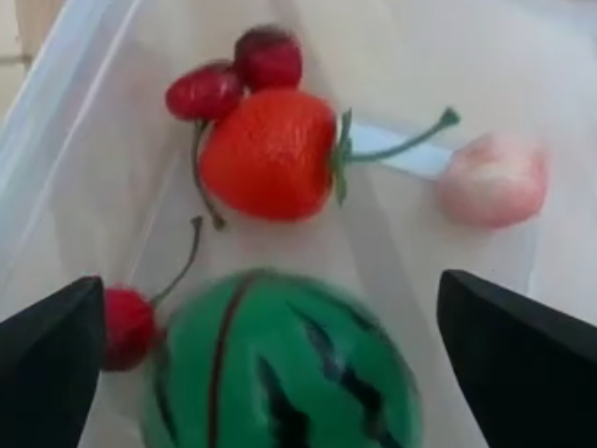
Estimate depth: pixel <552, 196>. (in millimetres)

Maybe 206 mm.

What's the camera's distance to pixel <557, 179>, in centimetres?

Estimated at 20.9 cm.

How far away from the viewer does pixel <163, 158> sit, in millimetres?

Depth: 178 mm.

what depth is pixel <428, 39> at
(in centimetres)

Depth: 21.5 cm.

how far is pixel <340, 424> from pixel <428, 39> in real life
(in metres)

About 0.153 m apart.

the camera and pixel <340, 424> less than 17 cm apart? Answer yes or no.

yes

